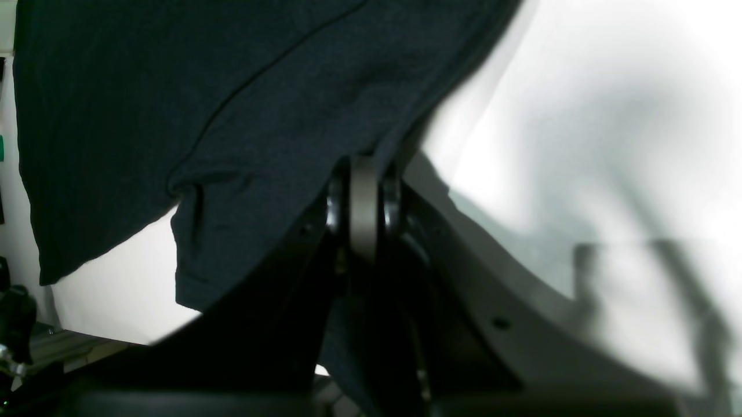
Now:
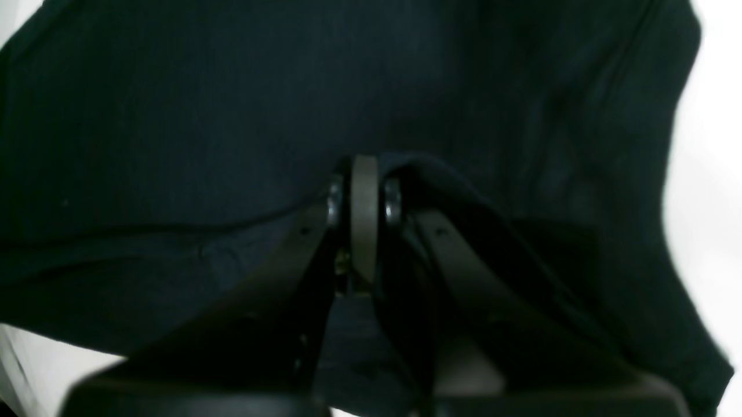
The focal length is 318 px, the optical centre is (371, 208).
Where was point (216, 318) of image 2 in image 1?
on the gripper
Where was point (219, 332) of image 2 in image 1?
on the gripper
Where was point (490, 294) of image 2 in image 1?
on the gripper
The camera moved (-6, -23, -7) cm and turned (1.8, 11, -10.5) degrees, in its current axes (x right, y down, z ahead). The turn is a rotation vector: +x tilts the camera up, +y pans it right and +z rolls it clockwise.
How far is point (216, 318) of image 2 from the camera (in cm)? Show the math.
In image 1: it moves with the camera, so can't triangulate
Estimated depth ≈ 5.8 cm
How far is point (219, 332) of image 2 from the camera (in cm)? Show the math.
In image 1: it moves with the camera, so can't triangulate
Estimated depth ≈ 5.5 cm
